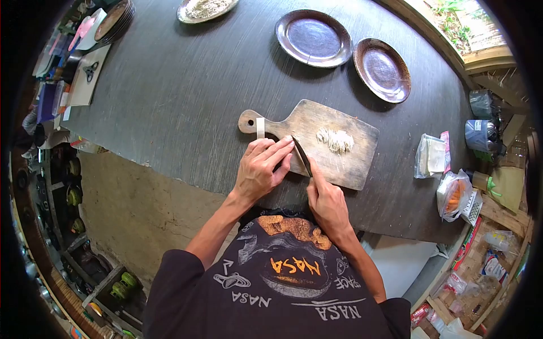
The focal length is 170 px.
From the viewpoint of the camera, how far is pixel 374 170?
394mm

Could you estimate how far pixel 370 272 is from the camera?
305mm

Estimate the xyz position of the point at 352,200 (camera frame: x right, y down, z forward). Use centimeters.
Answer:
(19.7, 6.1, 40.5)

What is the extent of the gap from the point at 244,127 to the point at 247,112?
0.033 meters

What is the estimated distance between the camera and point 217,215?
0.348m

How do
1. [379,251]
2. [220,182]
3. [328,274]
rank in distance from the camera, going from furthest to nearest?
[379,251]
[220,182]
[328,274]

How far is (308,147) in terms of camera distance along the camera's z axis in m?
0.363

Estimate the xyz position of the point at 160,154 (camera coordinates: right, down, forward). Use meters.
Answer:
(-0.281, -0.054, 0.361)

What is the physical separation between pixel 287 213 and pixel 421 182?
1.476 ft

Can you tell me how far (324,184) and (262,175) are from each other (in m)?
0.118

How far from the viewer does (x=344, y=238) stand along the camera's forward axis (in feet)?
1.036

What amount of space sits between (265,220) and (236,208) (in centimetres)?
7.4

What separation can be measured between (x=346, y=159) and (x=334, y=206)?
12.3 cm

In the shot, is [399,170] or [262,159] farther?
[399,170]

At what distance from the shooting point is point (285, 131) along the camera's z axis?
0.352 m

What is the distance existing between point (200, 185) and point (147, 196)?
55.41 inches

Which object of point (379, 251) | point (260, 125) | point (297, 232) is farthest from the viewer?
point (379, 251)

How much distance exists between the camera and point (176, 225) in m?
1.407

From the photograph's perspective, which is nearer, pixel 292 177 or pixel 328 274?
pixel 328 274

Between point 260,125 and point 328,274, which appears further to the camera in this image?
point 260,125

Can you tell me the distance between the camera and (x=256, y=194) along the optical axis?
33.8 cm

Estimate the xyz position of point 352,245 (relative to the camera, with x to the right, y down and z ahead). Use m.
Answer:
(0.166, 0.147, 0.318)

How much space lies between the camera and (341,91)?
35.4 centimetres
